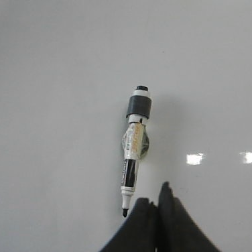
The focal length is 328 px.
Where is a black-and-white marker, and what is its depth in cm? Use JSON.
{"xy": [133, 151], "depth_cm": 34.0}
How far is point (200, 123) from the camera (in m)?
0.37
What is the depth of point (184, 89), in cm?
38.0
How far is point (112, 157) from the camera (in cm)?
36.7
